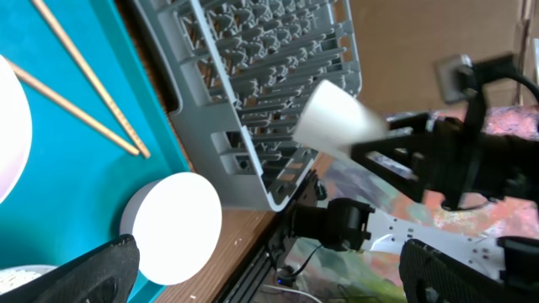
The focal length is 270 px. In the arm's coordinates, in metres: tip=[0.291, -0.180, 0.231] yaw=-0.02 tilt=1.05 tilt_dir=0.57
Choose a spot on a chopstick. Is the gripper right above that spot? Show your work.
Chopstick: at (77, 55)
Where the gripper would land: (38, 196)
Error right in the image ~ 0.022 m
Error up in the image ~ 0.130 m
Image right, in the arm's axes = (cos(yaw), sin(yaw)) = (cos(-0.02), sin(-0.02)) = (1.000, -0.020)
Image up, in the arm's axes = (-sin(yaw), cos(yaw)) = (0.020, 1.000)
Move = error right * image right + error up * image up = 0.022 * (1.000, -0.020) + 0.130 * (0.020, 1.000) = (0.025, 0.130) m
New position = tip + move = (0.291, -0.180) + (0.025, 0.130) = (0.316, -0.050) m
Distance to move = sqrt(0.025**2 + 0.130**2) = 0.132 m
Lined up (within 0.02 m)? 0.132 >= 0.02, so no
